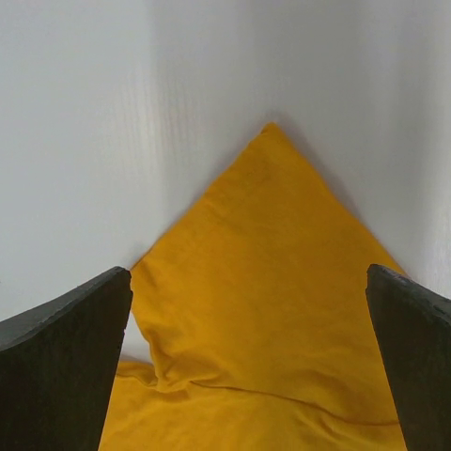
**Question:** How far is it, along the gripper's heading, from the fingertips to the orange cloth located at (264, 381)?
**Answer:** 0.6 centimetres

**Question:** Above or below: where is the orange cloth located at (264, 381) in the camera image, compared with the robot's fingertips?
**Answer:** Below

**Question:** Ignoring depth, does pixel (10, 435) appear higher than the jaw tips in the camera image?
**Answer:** No

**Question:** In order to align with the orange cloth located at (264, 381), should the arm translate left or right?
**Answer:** Right

